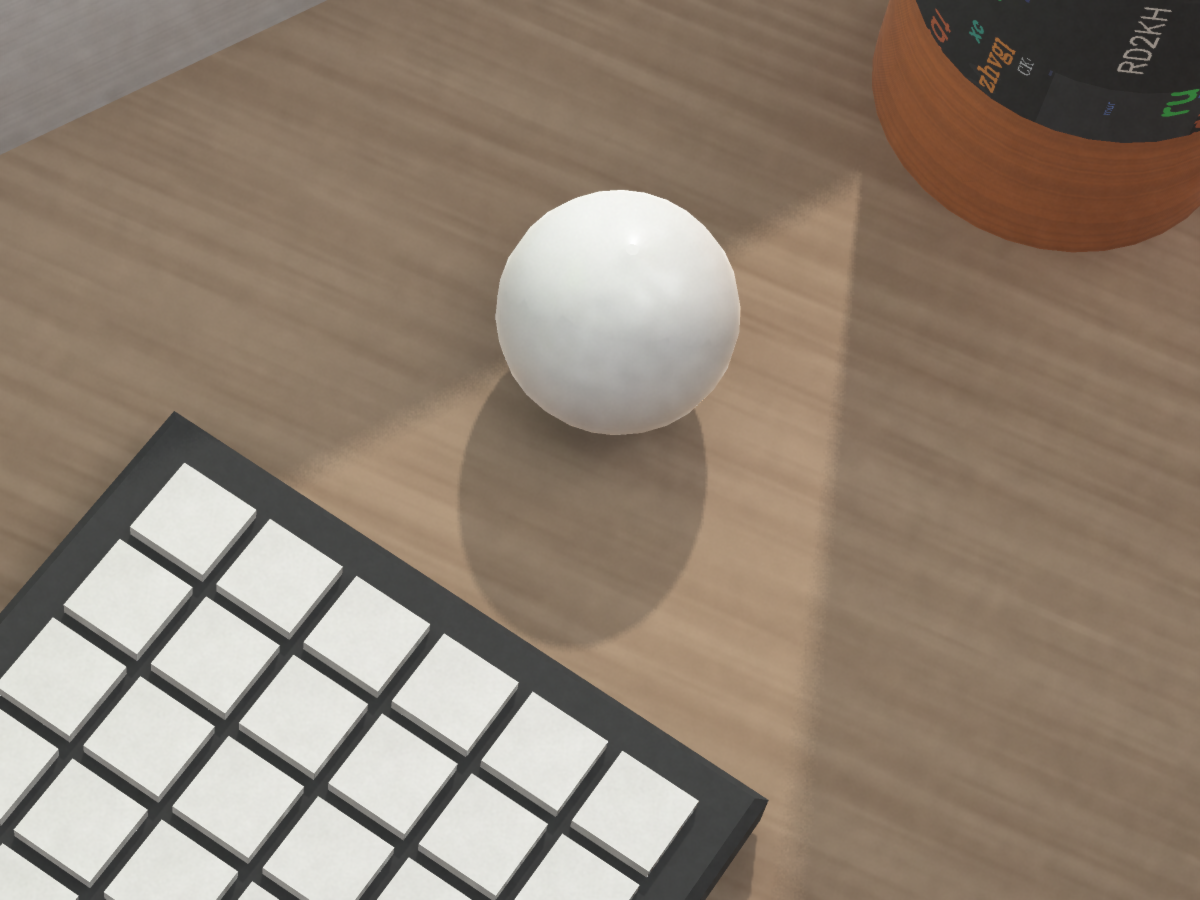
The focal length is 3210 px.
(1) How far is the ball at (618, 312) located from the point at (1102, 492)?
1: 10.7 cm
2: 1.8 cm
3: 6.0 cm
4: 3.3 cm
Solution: 1
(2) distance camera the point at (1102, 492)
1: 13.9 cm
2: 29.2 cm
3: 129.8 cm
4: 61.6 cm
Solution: 4
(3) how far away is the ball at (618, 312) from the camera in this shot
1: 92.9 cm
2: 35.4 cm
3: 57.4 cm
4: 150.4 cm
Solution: 3
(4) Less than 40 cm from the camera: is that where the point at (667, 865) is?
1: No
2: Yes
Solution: 1
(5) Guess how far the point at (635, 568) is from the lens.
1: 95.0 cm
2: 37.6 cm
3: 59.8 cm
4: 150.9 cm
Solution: 3
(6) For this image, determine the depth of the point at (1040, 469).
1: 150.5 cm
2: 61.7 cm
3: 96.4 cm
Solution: 2
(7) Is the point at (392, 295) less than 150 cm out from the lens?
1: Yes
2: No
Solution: 1
